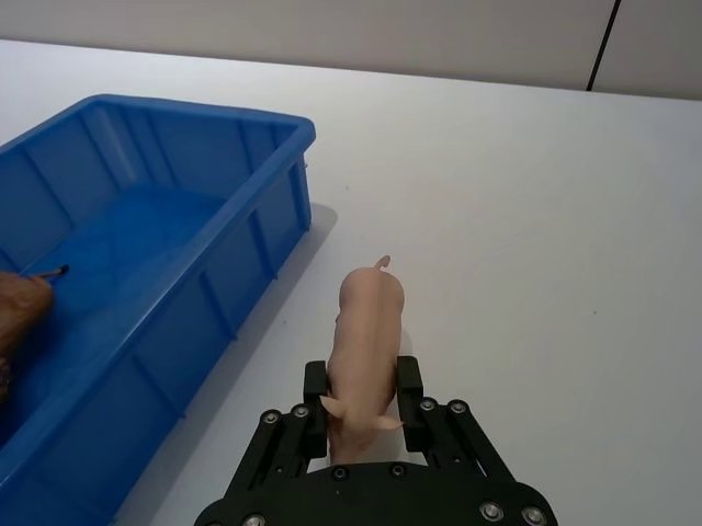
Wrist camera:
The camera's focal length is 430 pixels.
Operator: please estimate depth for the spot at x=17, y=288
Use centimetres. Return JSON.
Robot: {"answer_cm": 22.7}
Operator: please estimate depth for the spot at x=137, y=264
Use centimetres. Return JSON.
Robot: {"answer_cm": 27.9}
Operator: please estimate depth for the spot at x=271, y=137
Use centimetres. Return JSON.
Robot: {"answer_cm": 26.9}
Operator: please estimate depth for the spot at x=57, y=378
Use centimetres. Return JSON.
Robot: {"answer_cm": 22.1}
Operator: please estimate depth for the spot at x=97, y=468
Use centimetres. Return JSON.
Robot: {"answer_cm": 15.7}
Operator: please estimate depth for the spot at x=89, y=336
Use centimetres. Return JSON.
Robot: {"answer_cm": 23.9}
